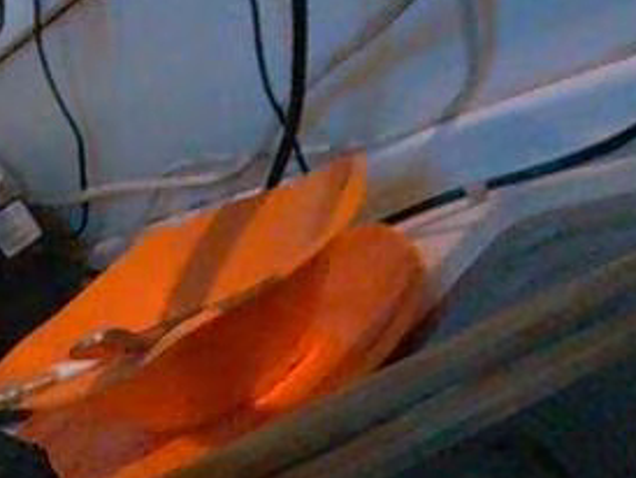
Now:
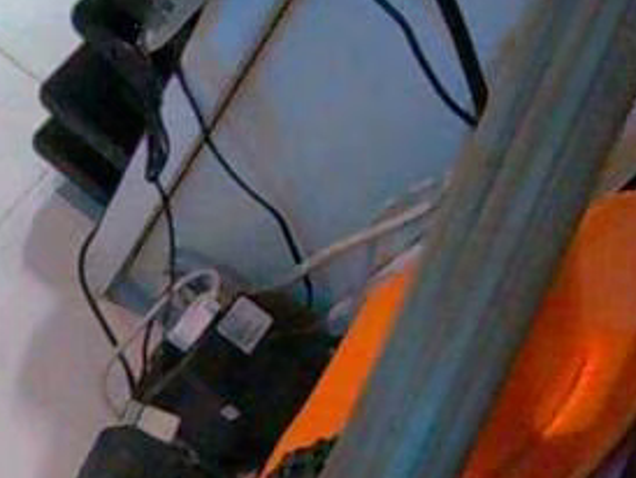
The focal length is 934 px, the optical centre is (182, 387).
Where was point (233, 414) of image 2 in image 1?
out of view
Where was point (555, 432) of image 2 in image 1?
[267, 402]
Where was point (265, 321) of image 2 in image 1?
[34, 232]
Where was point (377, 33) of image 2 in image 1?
[226, 2]
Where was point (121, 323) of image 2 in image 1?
out of view
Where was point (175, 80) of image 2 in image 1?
out of view
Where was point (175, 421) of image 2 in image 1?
out of view
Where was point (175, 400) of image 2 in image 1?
out of view
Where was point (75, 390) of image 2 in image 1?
out of view
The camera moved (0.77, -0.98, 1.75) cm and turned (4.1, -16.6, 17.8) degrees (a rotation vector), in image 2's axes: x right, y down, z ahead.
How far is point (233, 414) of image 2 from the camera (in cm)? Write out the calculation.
In image 1: out of view, so can't triangulate
Estimated depth ≈ 72.0 cm
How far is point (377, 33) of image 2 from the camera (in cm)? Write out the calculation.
In image 1: (226, 2)
Lens distortion: small
Corrected for the turn = (226, 2) rotated by (-4.1, 16.6, -17.8) degrees = (385, 27)
Shift in x = 385 − 377 = 8 px, too small to triangulate
Estimated depth ≈ 48.1 cm
